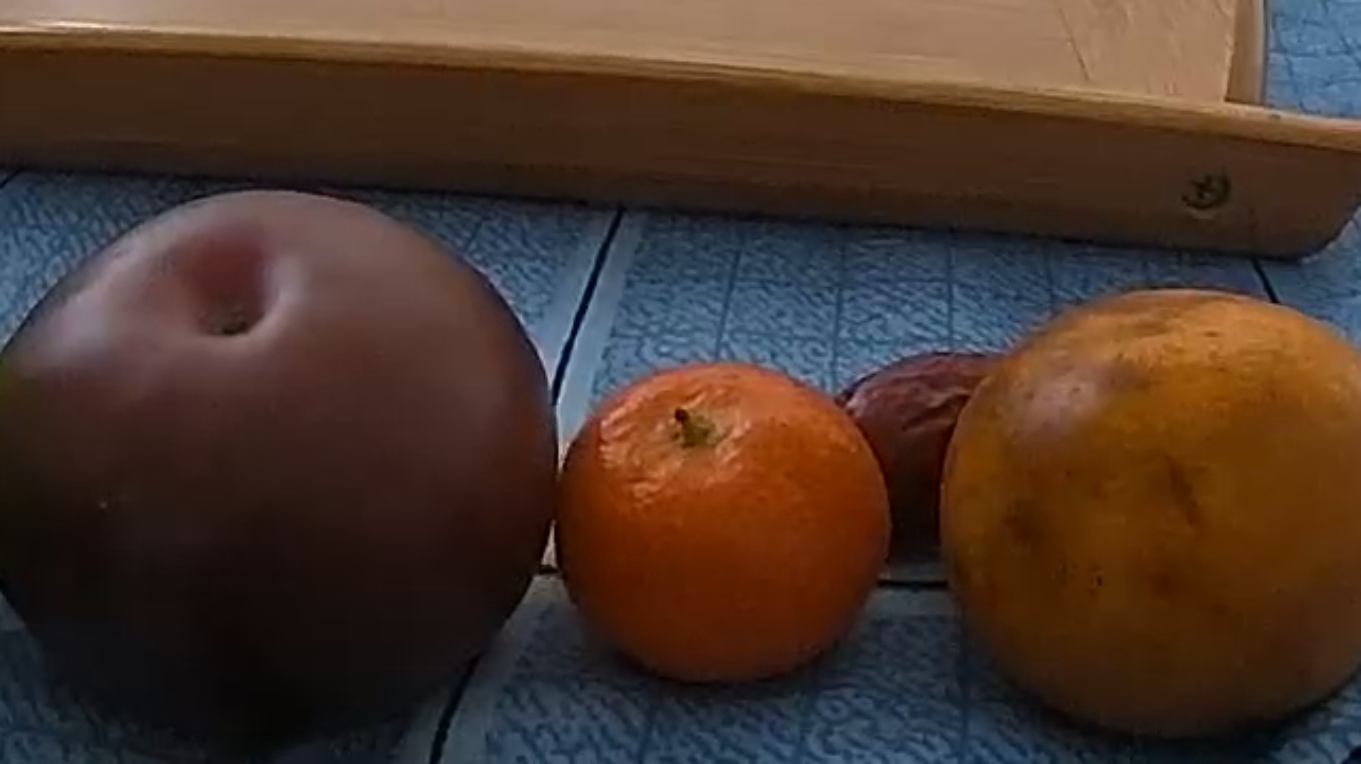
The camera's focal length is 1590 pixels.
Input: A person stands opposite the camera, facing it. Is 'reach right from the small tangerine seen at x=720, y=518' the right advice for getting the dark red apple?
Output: Yes
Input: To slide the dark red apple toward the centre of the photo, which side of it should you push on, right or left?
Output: Left
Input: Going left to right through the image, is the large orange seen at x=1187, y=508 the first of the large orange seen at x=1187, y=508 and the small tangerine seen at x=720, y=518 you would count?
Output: No
